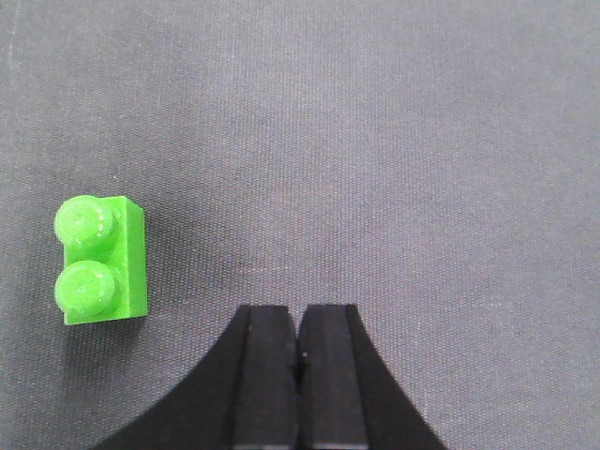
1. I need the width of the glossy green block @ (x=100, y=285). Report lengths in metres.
That'd be about 0.043 m.
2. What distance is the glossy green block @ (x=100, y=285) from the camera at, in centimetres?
Close to 21.5 cm.
